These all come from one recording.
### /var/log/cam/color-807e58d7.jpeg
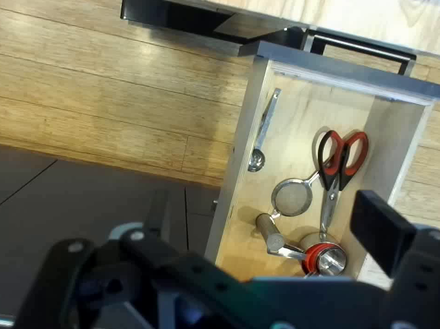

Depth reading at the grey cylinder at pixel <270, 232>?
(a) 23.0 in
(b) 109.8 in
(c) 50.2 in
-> (a) 23.0 in
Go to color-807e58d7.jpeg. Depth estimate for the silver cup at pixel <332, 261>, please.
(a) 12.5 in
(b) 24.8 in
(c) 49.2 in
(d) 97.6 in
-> (b) 24.8 in
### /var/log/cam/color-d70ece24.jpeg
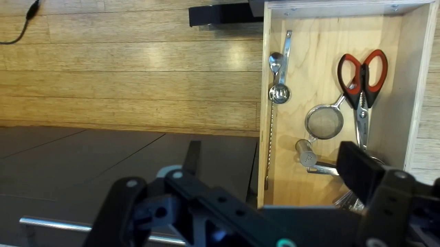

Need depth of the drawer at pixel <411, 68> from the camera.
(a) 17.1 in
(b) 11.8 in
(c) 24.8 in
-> (a) 17.1 in
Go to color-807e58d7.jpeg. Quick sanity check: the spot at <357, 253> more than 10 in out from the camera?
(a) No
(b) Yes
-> (b) Yes
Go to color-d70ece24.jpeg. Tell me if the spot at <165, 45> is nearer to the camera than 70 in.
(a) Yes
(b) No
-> (a) Yes
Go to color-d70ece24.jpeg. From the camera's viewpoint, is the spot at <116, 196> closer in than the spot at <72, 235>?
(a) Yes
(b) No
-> (a) Yes
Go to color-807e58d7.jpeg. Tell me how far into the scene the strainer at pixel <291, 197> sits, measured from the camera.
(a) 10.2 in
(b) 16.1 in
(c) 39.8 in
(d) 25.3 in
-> (d) 25.3 in
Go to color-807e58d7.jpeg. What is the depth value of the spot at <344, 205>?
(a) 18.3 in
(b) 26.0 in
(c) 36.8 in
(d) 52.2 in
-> (b) 26.0 in
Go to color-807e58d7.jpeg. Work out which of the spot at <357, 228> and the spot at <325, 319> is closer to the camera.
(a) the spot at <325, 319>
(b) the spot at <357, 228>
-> (a) the spot at <325, 319>
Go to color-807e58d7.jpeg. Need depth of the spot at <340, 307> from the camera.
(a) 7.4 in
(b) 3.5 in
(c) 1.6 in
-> (b) 3.5 in
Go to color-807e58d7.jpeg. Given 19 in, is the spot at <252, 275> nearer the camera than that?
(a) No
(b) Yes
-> (a) No
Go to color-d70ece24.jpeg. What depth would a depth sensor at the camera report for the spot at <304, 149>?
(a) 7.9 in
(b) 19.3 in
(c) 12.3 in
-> (b) 19.3 in
